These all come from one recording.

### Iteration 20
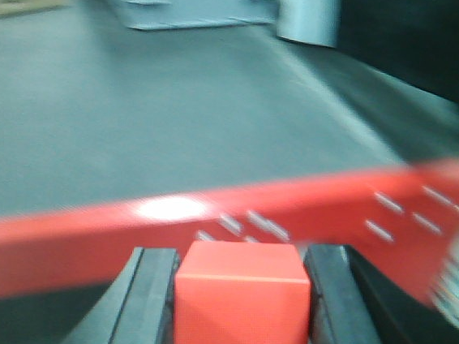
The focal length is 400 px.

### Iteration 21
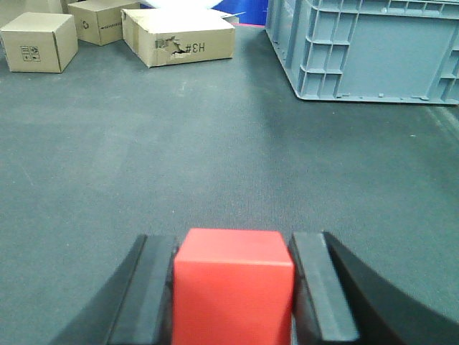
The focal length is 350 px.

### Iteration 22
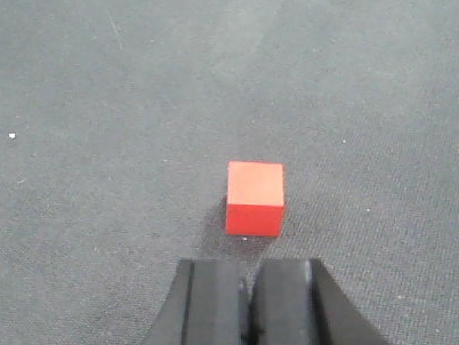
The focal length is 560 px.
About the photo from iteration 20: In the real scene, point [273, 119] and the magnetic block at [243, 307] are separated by 66.5 centimetres, point to point.
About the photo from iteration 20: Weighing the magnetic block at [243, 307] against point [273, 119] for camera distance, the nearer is the magnetic block at [243, 307].
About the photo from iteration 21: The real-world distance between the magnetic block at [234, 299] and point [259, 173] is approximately 48.5 centimetres.
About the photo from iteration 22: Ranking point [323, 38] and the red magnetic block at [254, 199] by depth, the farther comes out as point [323, 38].
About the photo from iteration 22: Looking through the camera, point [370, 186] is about 39.9 centimetres away.
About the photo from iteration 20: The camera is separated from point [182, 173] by 59.9 centimetres.
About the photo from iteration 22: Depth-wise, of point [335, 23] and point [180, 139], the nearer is point [180, 139].
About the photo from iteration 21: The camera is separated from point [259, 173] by 57.9 centimetres.
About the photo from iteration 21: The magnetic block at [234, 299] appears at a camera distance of 9.6 centimetres.
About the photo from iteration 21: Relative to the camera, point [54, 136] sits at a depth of 62.6 centimetres.
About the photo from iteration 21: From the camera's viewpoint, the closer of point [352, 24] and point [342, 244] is point [342, 244].
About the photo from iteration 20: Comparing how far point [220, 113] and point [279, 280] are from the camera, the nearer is point [279, 280].
